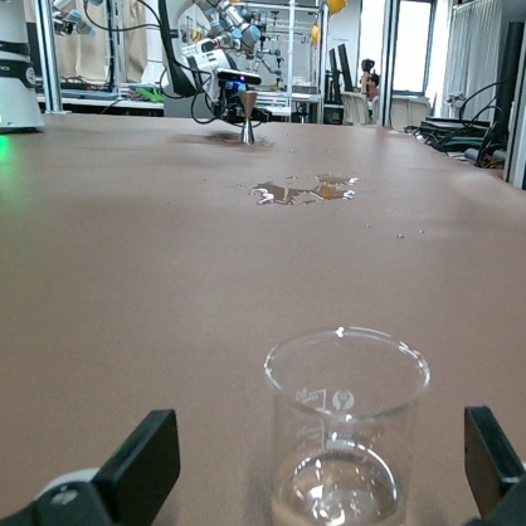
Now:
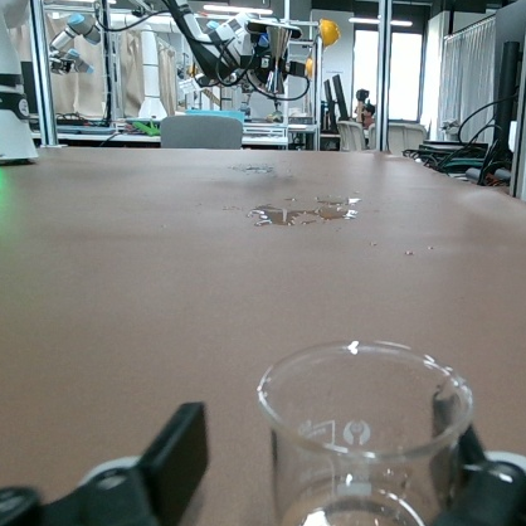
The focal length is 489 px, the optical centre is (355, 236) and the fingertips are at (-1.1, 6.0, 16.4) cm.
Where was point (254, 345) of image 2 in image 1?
[255, 321]
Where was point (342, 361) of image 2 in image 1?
[332, 343]
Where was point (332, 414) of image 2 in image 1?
[324, 385]
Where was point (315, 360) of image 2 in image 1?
[309, 342]
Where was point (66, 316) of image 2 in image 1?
[82, 289]
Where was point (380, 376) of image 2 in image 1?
[363, 357]
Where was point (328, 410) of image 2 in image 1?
[320, 382]
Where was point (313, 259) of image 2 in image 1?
[311, 240]
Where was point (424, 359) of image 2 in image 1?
[399, 345]
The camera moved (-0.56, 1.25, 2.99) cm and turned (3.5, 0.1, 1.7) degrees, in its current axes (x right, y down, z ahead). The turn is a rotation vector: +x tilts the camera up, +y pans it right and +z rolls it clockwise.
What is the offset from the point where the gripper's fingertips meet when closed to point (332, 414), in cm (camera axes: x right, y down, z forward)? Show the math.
Match in image 1: (324, 385)
Lens distortion: small
Without the rotation = (324, 385) rotated by (-3.5, -0.1, -1.7) degrees = (327, 419)
Disparity in x = 327 - 332 = -5 px, too small to triangulate
Depth by eye: about 16.8 cm
Right of the camera = (x - centre x) * depth / focal length = (332 - 355) * 16.8 / 489 = -0.8 cm
Down from the camera = (y - centre y) * depth / focal length = (414 - 236) * 16.8 / 489 = 6.1 cm
Offset = (right, down, depth) - fingertips = (-0.8, 6.1, 16.8) - (-1.1, 6.0, 16.4) = (0.3, 0.1, 0.4) cm
Between the fingers? yes
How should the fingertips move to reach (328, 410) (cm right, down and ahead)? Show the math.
Match in image 1: (320, 382)
Lens distortion: small
Without the rotation = (320, 382) rotated by (-3.5, -0.1, -1.7) degrees = (323, 416)
Disparity in y = 416 - 410 = 6 px, too small to triangulate
Depth by eye: about 16.8 cm
Right of the camera = (x - centre x) * depth / focal length = (328 - 355) * 16.8 / 489 = -0.9 cm
Down from the camera = (y - centre y) * depth / focal length = (410 - 236) * 16.8 / 489 = 6.0 cm
Offset = (right, down, depth) - fingertips = (-0.9, 6.0, 16.8) - (-1.1, 6.0, 16.4) = (0.2, 0.0, 0.4) cm
Between the fingers? yes
